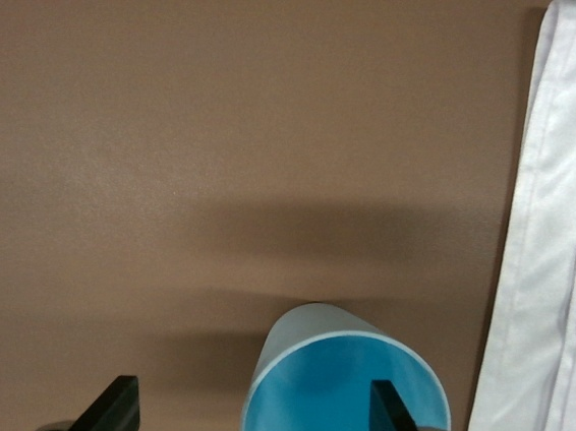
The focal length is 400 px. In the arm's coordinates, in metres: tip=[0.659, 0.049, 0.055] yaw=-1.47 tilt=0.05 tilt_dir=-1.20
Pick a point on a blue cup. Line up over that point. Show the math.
Blue cup: pixel (304, 421)
Spot straight below the gripper: (255, 397)
Error right in the picture ≈ 0.023 m
Error up in the picture ≈ -0.027 m
Picture right, in the arm's axes = (cos(yaw), sin(yaw)) = (cos(-1.47), sin(-1.47)) = (0.101, -0.995)
Picture up, in the arm's axes = (-sin(yaw), cos(yaw)) = (0.995, 0.101)
Move = error right × picture right + error up × picture up = 0.023 × (0.101, -0.995) + (-0.027) × (0.995, 0.101) = (-0.025, -0.026) m
Goal = tip + move = (0.659, 0.049) + (-0.025, -0.026) = (0.634, 0.023) m
Distance to move = √((-0.025)² + (-0.026)²) = 0.036 m
Lined up to begin with (within 0.02 m)? 0.036 ≥ 0.02, so no
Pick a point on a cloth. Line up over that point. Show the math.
Cloth: pixel (539, 381)
Spot straight below the gripper: (255, 397)
Error right in the picture ≈ 0.165 m
Error up in the picture ≈ -0.025 m (as if seen from straight overhead; perspective puts the point's pixel above the landing spot)
Picture right, in the arm's axes = (cos(yaw), sin(yaw)) = (cos(-1.47), sin(-1.47)) = (0.101, -0.995)
Picture up, in the arm's axes = (-sin(yaw), cos(yaw)) = (0.995, 0.101)
Move = error right × picture right + error up × picture up = 0.165 × (0.101, -0.995) + (-0.025) × (0.995, 0.101) = (-0.008, -0.167) m
Goal = tip + move = (0.659, 0.049) + (-0.008, -0.167) = (0.651, -0.118) m
Distance to move = √((-0.008)² + (-0.167)²) = 0.167 m
Lined up to begin with (within 0.02 m)? 0.167 ≥ 0.02, so no
